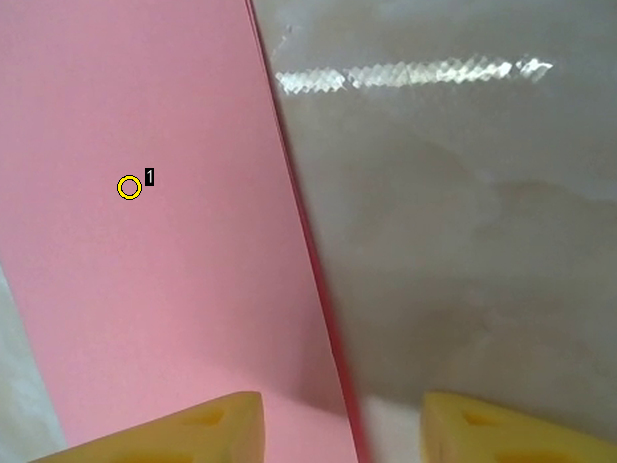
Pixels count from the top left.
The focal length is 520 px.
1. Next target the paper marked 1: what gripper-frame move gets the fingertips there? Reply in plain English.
For the jaws to reach the paper marked 1, they need to travel 4.4 centimetres left, 3.1 centimetres up and 3.2 centimetres forward.
